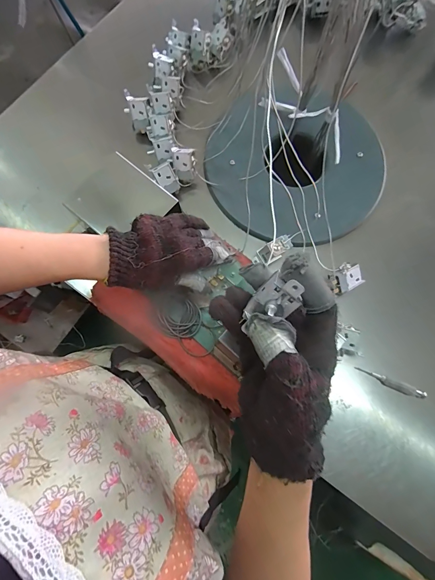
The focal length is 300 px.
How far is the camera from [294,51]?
0.673 meters

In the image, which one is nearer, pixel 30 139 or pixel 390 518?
pixel 390 518

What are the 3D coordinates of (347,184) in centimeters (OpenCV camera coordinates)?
(23.0, -18.6, 53.1)

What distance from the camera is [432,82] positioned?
62.3cm

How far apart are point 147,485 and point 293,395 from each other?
137 mm

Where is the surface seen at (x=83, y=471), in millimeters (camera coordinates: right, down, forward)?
(-96, 129, 214)

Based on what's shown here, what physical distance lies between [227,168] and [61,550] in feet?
1.731

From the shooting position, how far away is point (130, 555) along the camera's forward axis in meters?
0.199

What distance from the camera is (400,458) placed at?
0.438 m

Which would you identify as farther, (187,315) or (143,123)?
(143,123)

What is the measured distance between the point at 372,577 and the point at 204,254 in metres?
1.557

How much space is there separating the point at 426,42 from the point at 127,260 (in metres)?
0.771

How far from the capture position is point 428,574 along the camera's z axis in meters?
0.630

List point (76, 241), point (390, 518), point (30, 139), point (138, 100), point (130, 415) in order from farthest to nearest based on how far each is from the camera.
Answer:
point (30, 139), point (138, 100), point (390, 518), point (76, 241), point (130, 415)

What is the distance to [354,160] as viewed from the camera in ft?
1.765

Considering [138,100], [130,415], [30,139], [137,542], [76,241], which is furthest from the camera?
[30,139]

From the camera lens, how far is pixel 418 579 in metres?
0.622

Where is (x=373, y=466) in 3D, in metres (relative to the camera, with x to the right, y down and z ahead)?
(0.225, 0.254, 0.433)

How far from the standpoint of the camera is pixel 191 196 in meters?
0.554

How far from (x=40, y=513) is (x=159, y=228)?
284 mm

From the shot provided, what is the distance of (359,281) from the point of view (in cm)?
45.8

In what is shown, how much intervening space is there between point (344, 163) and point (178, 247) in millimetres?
370
